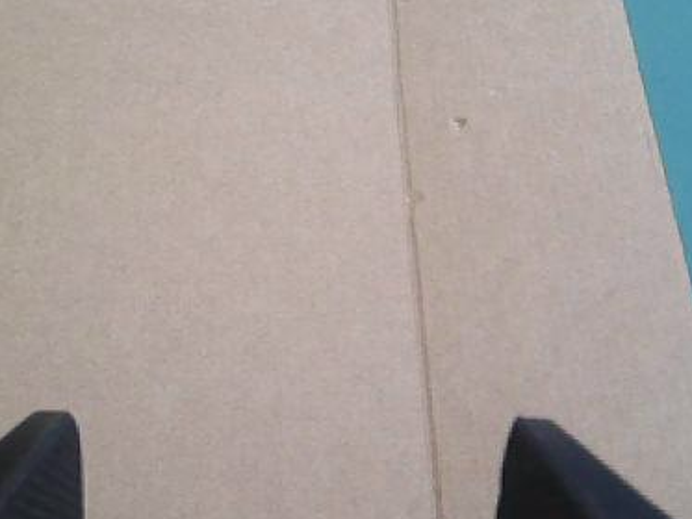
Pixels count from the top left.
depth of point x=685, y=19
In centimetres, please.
40.3 cm
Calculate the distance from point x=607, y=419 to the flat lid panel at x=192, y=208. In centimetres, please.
17.6 cm
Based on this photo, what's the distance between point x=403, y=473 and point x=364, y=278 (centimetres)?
7.6 cm
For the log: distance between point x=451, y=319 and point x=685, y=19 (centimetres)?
17.0 cm
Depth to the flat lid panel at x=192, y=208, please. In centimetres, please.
36.8 cm
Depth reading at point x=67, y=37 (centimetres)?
39.6 cm
